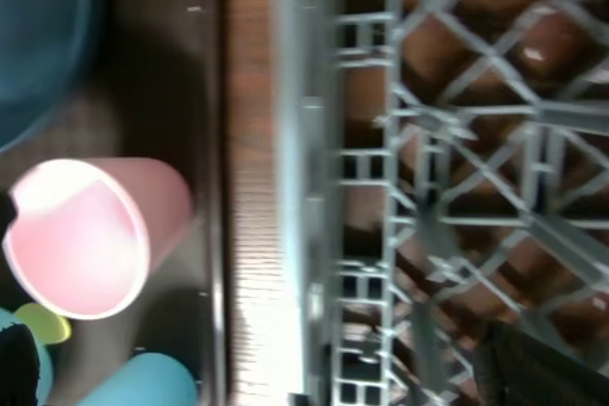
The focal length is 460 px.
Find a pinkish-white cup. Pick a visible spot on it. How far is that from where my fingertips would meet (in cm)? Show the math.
Where the fingertips would meet: pixel (245, 362), depth ~ 9.5 cm
Pinkish-white cup: pixel (100, 226), depth ~ 26.4 cm
Ahead = object depth - fingertip depth = 26.4 - 9.5 = 16.9 cm
Right of the fingertips ~ -8.5 cm
Down from the fingertips ~ -1.7 cm
Straight-line distance = sqrt(ahead**2 + right**2 + down**2) = sqrt(16.9**2 + (-8.5)**2 + (-1.7)**2) = 19.0 cm
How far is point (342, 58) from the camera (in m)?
0.227
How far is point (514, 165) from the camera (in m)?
0.220
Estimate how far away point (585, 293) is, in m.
0.235
